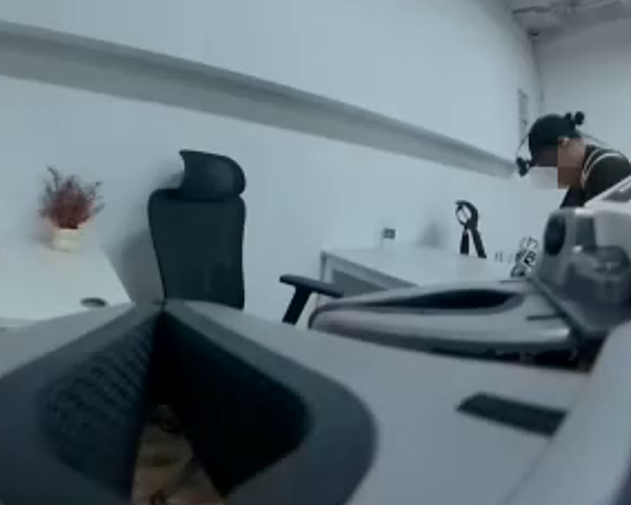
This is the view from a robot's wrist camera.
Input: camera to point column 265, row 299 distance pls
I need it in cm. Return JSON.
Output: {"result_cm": 170.0}
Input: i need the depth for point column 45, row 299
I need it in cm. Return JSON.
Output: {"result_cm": 59.7}
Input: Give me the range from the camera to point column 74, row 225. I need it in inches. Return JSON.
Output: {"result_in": 35.0}
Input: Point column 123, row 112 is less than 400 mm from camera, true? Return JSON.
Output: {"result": false}
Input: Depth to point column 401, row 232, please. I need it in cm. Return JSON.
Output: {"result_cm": 237.8}
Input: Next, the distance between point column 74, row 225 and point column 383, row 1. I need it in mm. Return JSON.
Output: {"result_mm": 1921}
